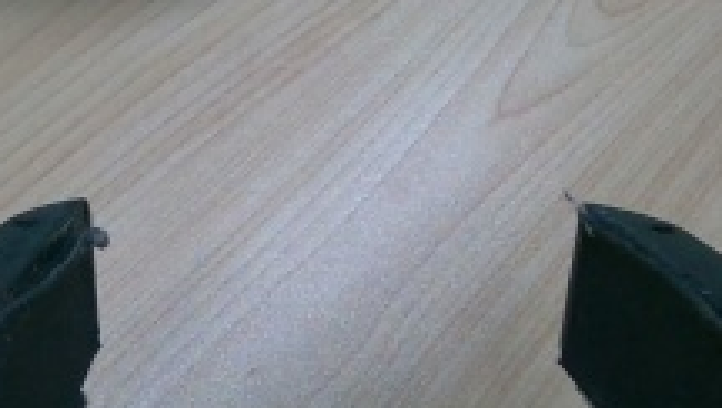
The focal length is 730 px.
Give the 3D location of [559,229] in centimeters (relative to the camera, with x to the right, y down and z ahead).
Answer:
(4.1, 0.5, 15.9)

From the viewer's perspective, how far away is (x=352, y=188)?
0.166m

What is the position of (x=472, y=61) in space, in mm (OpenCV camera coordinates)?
(28, -36, 189)

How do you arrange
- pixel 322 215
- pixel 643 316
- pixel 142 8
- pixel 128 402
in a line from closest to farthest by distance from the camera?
pixel 643 316, pixel 128 402, pixel 322 215, pixel 142 8

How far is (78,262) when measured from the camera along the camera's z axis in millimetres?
87

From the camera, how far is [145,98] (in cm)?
18.4

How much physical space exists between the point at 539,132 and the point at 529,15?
41 millimetres

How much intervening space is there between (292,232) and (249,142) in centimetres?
2.9

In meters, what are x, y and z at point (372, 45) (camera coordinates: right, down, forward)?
(0.003, -0.042, 0.194)

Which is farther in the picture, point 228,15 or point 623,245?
point 228,15

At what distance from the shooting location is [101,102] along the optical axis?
18.3cm

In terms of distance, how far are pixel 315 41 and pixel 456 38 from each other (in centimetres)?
3.7

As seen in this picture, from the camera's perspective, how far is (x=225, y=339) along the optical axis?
14.4cm

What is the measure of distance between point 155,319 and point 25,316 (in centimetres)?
7.6

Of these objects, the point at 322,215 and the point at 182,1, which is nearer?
the point at 322,215

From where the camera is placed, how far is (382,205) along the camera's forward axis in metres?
0.163

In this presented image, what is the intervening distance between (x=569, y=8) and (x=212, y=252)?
4.53 inches

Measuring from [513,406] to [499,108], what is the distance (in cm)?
7.4

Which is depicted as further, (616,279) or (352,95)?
(352,95)

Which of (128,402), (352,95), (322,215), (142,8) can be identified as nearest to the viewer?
(128,402)

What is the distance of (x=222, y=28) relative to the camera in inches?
7.82

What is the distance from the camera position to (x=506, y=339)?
0.145 meters

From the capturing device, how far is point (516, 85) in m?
0.184
